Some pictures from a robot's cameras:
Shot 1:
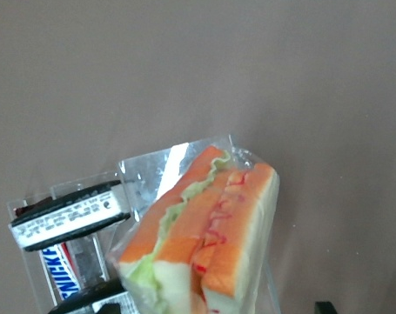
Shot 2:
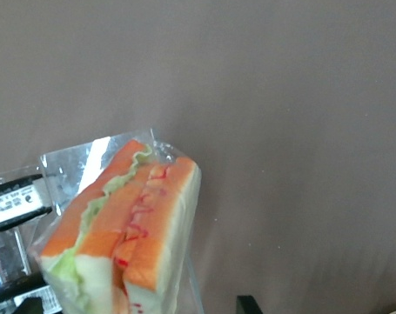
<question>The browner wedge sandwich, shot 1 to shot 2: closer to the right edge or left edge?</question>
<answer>left edge</answer>
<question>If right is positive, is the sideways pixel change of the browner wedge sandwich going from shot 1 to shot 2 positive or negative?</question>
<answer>negative</answer>
